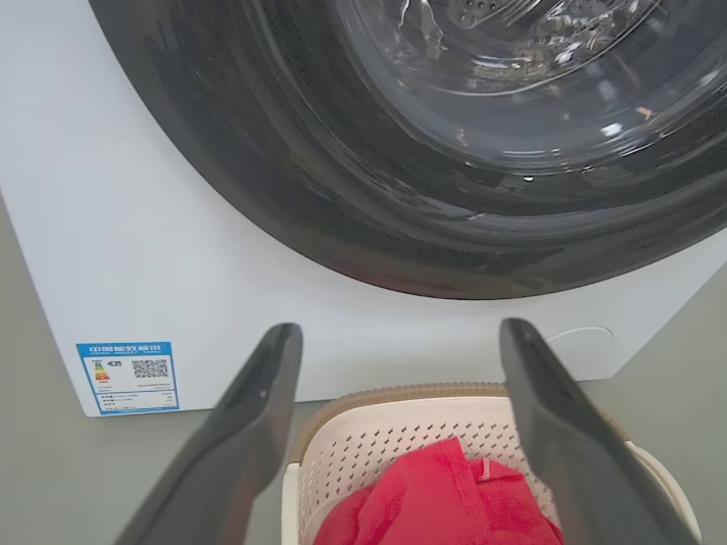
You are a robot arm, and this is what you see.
distance from the washing machine at pixel column 93, row 214 to the basket at pixel column 389, row 430? (in centimetres) Answer in JSON.

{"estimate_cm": 24.9}

What depth would a depth sensor at the camera report for the spot at pixel column 178, row 11? (in centimetres) Answer in JSON.

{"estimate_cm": 20.2}

distance camera the basket at pixel column 389, row 430
(in centimetres) Answer in JSON.

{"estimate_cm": 38.4}

Estimate depth: the washing machine at pixel column 93, row 214. (in centimetres) Answer in JSON.

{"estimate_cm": 28.9}

So how far away from us is the spot at pixel column 513, row 476 in this picture? (in centimetres) Answer in JSON.

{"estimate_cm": 41.0}

camera to the spot at pixel column 249, row 112 distance pls
(in centimetres) Answer in JSON.

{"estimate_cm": 24.1}

